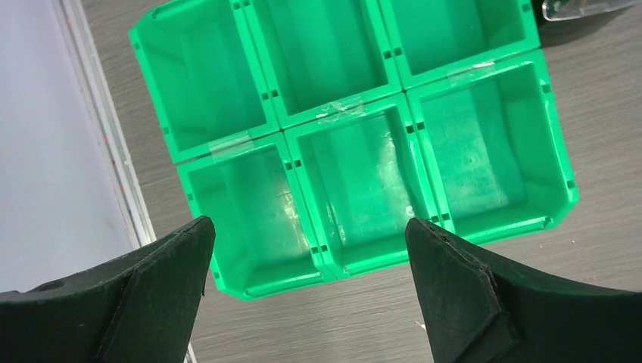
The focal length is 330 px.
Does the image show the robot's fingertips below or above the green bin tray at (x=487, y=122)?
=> Below
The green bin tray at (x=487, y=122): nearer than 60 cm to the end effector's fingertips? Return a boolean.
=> True
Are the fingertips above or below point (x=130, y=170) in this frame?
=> Below
